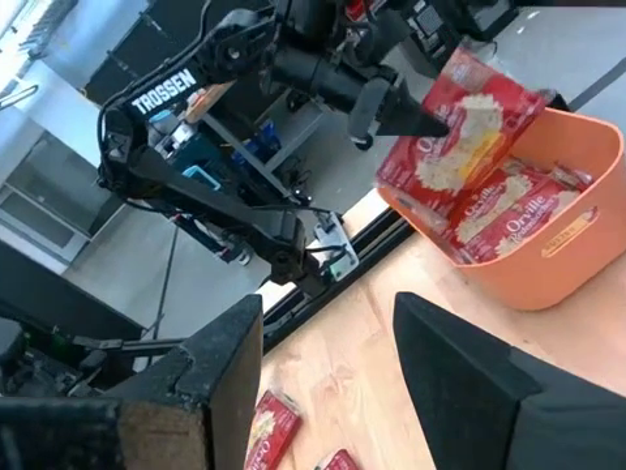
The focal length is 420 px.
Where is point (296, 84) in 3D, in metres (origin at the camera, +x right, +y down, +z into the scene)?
(-0.019, -0.165, 0.463)

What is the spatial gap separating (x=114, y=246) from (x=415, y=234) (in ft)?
16.420

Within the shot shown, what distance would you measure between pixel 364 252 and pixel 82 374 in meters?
0.488

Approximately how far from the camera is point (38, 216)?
457.9 centimetres

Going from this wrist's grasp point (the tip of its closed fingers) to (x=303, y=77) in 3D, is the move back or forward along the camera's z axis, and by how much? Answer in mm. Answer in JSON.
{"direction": "forward", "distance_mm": 343}

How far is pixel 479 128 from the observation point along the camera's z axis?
458mm

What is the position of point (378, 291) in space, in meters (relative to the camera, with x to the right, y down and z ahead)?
(0.096, 0.084, 0.634)

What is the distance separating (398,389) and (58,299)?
3.126 m

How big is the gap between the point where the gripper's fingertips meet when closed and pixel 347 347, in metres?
0.519

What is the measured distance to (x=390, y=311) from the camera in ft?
1.947

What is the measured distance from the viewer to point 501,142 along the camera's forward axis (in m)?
0.459

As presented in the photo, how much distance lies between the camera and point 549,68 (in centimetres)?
201.1

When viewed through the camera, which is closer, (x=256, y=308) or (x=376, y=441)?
(x=256, y=308)

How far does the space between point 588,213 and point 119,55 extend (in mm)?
4189

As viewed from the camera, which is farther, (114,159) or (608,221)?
(114,159)

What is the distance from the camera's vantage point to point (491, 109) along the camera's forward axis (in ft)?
1.473

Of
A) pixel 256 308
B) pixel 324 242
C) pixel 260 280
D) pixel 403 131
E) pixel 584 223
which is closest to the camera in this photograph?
pixel 256 308

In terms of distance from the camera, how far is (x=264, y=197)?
279.4 centimetres

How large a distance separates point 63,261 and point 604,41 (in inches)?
206.66

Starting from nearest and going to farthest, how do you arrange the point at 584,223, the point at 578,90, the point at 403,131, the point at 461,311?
1. the point at 584,223
2. the point at 403,131
3. the point at 461,311
4. the point at 578,90

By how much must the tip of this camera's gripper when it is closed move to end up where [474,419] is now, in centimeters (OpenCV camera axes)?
(2.3, 1.1, -3.9)

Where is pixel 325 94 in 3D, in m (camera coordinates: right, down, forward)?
(0.013, -0.151, 0.458)

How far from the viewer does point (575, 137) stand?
1.444ft

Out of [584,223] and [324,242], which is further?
[324,242]

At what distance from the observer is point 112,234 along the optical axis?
4913mm

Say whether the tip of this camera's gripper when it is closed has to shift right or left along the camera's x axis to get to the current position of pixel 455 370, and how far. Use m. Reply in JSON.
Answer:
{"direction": "right", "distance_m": 0.021}

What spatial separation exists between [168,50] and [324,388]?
385.1 cm
